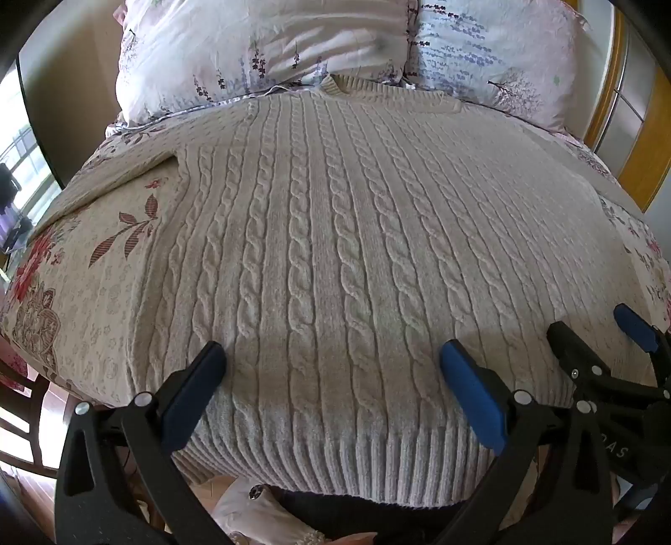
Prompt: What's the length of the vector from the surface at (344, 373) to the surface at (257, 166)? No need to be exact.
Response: 18 centimetres

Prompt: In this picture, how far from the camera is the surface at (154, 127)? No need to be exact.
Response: 32 centimetres

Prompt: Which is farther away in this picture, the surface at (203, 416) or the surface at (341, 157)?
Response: The surface at (341, 157)

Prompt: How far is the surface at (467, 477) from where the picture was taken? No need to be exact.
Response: 8 centimetres

